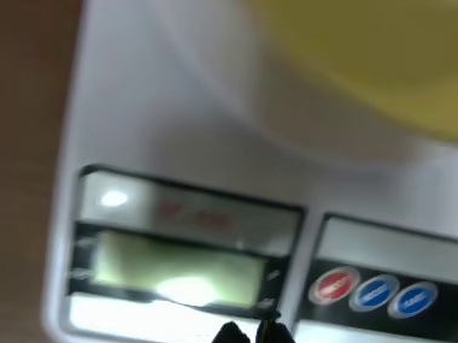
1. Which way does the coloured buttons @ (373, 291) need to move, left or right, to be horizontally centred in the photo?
Left.
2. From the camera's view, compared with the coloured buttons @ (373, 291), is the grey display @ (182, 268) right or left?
Left.
